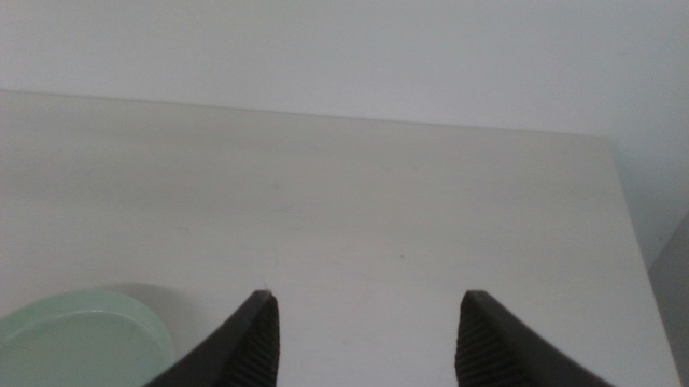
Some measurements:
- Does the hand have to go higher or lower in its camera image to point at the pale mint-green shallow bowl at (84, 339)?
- down
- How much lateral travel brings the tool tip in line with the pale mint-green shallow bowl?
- left: 9.2 inches
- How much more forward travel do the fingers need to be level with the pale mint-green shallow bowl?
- 10.0 inches
